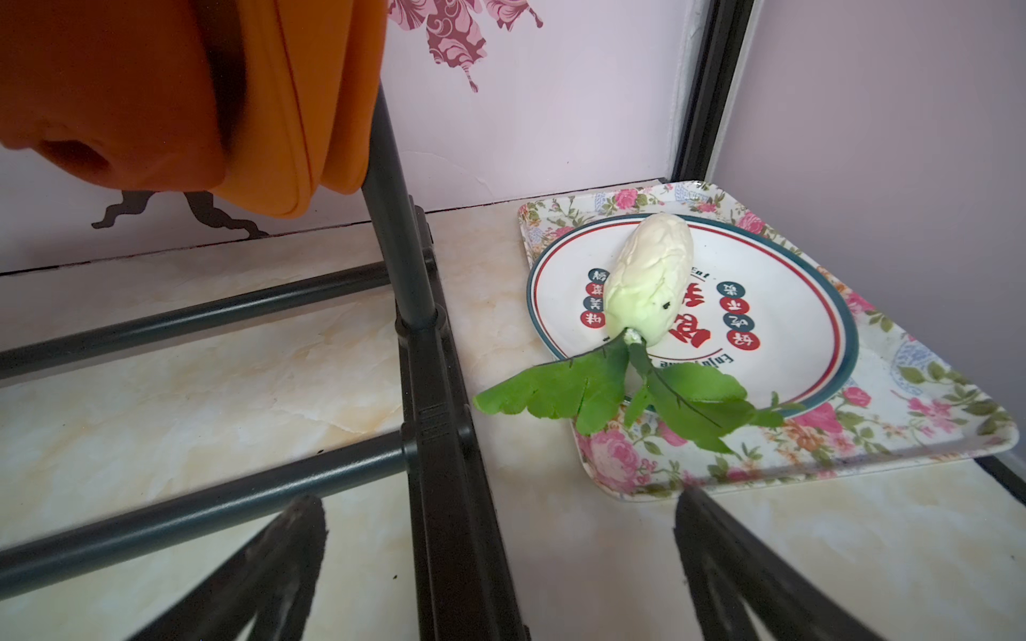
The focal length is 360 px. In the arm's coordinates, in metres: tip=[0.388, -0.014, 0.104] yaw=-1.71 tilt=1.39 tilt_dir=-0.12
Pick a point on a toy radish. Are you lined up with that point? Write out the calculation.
Toy radish: at (648, 278)
Where the gripper would land, going straight down: (518, 606)
Error right in the picture ~ 0.092 m
Error up in the picture ~ 0.152 m
Picture right, in the arm's axes = (cos(yaw), sin(yaw)) = (cos(-1.71), sin(-1.71)) = (-0.139, -0.990)
Picture up, in the arm's axes = (-sin(yaw), cos(yaw)) = (0.990, -0.139)
Move = error right * picture right + error up * picture up = 0.092 * (-0.139, -0.990) + 0.152 * (0.990, -0.139) = (0.138, -0.112) m
Goal = tip + move = (0.388, -0.014) + (0.138, -0.112) = (0.526, -0.126) m
Distance to move = sqrt(0.138**2 + (-0.112)**2) = 0.178 m
Lined up (within 0.02 m)? 0.178 >= 0.02, so no
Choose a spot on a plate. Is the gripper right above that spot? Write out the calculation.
Plate: at (776, 311)
Where the gripper would land, going straight down: (518, 606)
Error right in the picture ~ 0.191 m
Error up in the picture ~ 0.161 m
Picture right, in the arm's axes = (cos(yaw), sin(yaw)) = (cos(-1.71), sin(-1.71)) = (-0.139, -0.990)
Picture up, in the arm's axes = (-sin(yaw), cos(yaw)) = (0.990, -0.139)
Move = error right * picture right + error up * picture up = 0.191 * (-0.139, -0.990) + 0.161 * (0.990, -0.139) = (0.133, -0.211) m
Goal = tip + move = (0.388, -0.014) + (0.133, -0.211) = (0.521, -0.225) m
Distance to move = sqrt(0.133**2 + (-0.211)**2) = 0.249 m
Lined up (within 0.02 m)? 0.249 >= 0.02, so no
